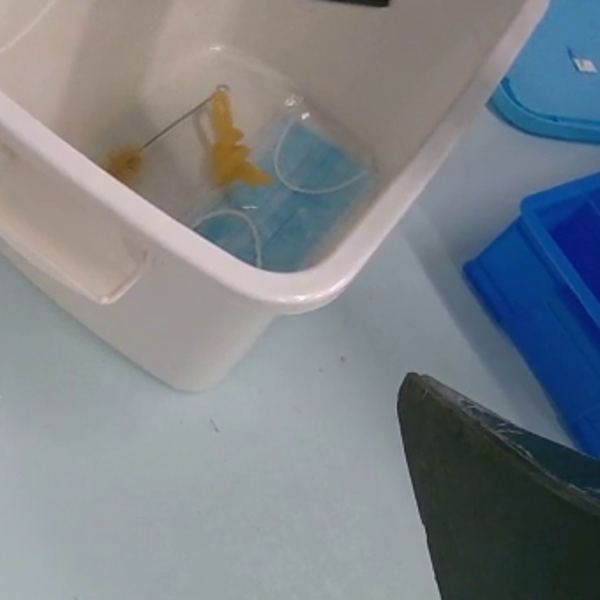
**From the camera's view, to reach the white tub located at <71, 29>, which way must the blue face mask located at <276, 225> travel horizontally?**
Left

**The white tub located at <71, 29> stays where it is. Does the blue face mask located at <276, 225> need to move up or down in the image to get there?**
Up

**Does moving the gripper forward 60 cm result in the fingertips stopping short of the white tub located at <71, 29>? (Y/N)**
N

